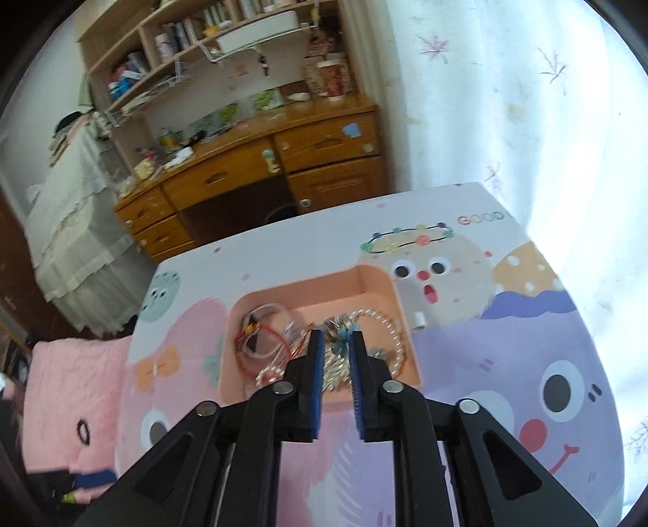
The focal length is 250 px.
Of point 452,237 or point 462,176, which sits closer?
point 452,237

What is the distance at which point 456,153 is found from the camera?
40.6 cm

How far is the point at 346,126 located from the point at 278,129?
21.4 cm

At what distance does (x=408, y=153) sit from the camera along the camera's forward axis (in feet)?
1.559

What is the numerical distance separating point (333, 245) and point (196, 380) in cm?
26.1

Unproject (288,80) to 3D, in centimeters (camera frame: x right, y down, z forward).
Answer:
(-22.6, -96.2, 90.6)

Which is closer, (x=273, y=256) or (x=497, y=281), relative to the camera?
(x=497, y=281)

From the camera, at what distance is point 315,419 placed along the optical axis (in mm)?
68

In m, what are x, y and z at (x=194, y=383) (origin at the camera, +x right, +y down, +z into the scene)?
(-0.174, 0.129, 0.253)

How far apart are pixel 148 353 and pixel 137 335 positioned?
0.063 metres

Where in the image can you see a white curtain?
[527,121]

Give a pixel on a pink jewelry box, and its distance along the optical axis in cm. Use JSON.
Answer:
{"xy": [324, 283], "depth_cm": 26.2}

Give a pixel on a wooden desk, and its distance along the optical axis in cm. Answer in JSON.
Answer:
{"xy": [243, 174], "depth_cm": 77.2}

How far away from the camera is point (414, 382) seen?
17.5cm

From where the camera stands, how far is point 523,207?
10.88 inches

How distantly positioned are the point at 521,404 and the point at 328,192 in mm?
841

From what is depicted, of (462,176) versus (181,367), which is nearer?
(181,367)

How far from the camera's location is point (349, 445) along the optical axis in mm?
185

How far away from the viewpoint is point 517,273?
249mm

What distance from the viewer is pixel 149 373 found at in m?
0.273
